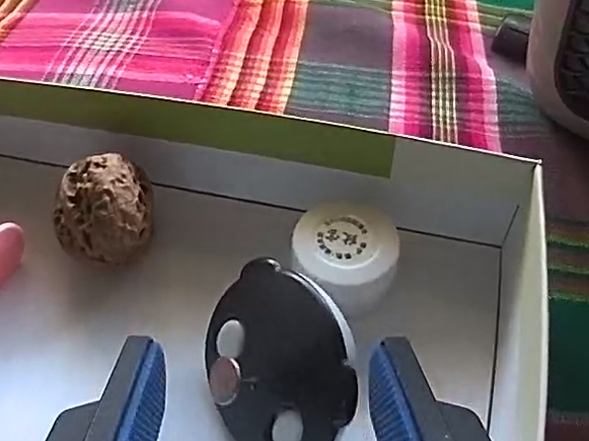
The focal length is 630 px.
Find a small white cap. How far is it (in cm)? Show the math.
Position in the image: (347, 246)
Opposite edges: (305, 214), (390, 284)
Apparent size = sqrt((390 - 305)^2 + (284 - 214)^2) = 110 px
Actual size: about 2.8 cm
Distance from the camera = focal length * actual size / apparent size = 630 * 2.8 / 110 = 16.0 cm
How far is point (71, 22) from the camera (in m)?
0.26
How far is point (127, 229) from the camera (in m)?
0.16
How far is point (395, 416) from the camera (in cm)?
9.7
